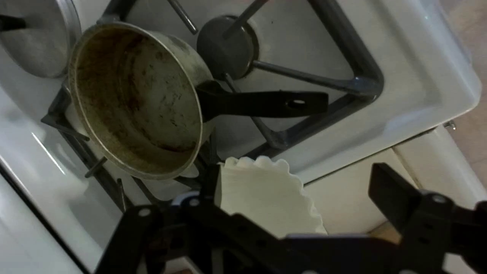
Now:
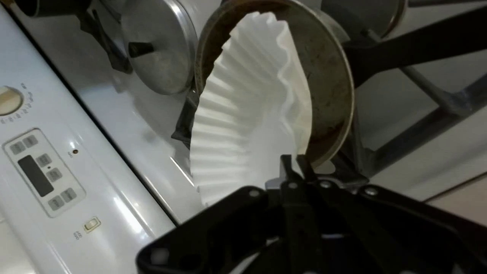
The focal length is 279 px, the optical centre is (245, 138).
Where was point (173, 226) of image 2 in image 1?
[33, 216]
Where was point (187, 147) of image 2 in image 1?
[61, 135]
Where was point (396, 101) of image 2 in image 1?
[247, 127]
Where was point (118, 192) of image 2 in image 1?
out of view
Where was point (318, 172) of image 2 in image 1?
[185, 174]
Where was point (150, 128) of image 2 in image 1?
[17, 106]
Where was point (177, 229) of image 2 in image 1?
on the gripper
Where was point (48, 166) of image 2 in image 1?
out of view
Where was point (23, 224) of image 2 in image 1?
out of view
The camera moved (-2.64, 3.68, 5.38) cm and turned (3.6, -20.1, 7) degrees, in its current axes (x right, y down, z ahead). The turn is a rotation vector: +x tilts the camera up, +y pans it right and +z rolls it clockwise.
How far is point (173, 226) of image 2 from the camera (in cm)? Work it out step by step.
Same point in image 1: (33, 216)
Lens distortion: small
Without the rotation = (33, 216) rotated by (-3.6, 20.1, -7) degrees = (166, 237)
Parallax in y = 237 - 226 = 11 px
Pixels from centre = 237 - 138 = 99 px
Depth = (focal length * move down - pixels from centre * move ahead) / parallax = (279 * 3.68 - 99 * 5.38) / 11 = (1026.72 - 532.62) / 11 = 494.1 / 11 = 44.9 cm
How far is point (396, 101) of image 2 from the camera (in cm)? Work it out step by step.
Same point in image 1: (247, 127)
Lens distortion: small
Without the rotation = (247, 127) rotated by (-3.6, 20.1, -7) degrees = (349, 138)
Parallax in x = 349 - 396 = -47 px
Pixels from centre = 349 - 245 = 104 px
Depth = (focal length * move right - pixels from centre * move ahead) / parallax = (279 * (-2.64) - 104 * 5.38) / (-47) = (-736.56 - 559.52) / (-47) = -1296.08 / (-47) = 27.6 cm
